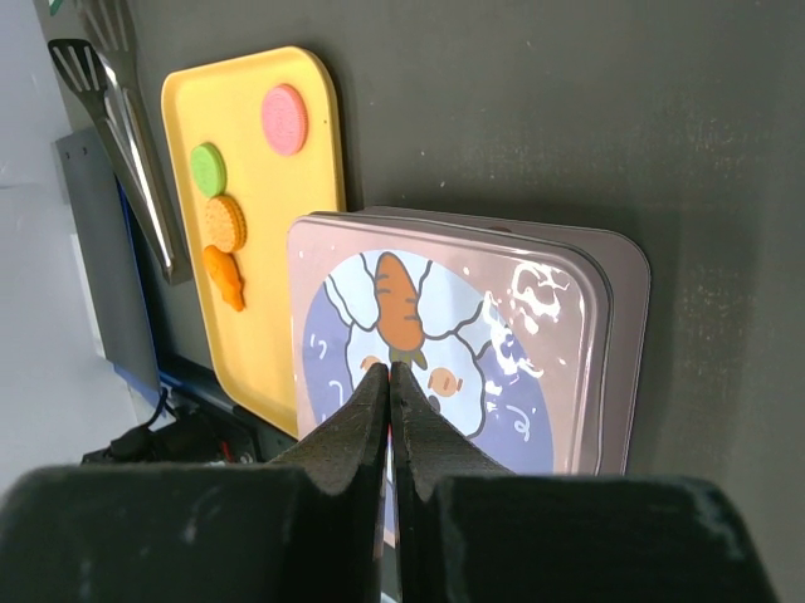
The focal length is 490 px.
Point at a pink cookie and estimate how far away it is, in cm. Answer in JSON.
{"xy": [283, 109], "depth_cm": 31.9}
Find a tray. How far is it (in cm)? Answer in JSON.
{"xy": [210, 101], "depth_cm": 38.3}
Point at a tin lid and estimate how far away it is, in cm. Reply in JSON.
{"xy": [496, 317], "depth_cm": 19.4}
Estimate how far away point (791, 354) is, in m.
0.181
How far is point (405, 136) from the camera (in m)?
0.272
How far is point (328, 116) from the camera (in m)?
0.288
